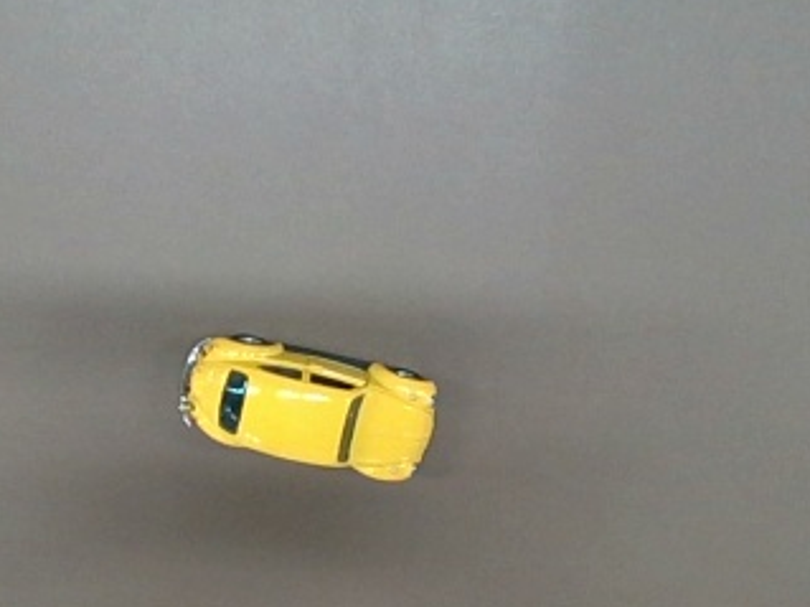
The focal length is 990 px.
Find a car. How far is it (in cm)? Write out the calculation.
Position in the image: (311, 405)
Endpoints: (184, 380), (432, 433)
Size in the image = √((432 - 184)² + (433 - 380)²) = 254 px
Physical size ≈ 10.8 cm
Distance from the camera = focal length × physical size / size in the image = 990 × 10.8 / 254 = 42.1 cm
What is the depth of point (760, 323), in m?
0.42
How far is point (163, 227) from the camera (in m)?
0.43
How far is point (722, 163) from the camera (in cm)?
41.3
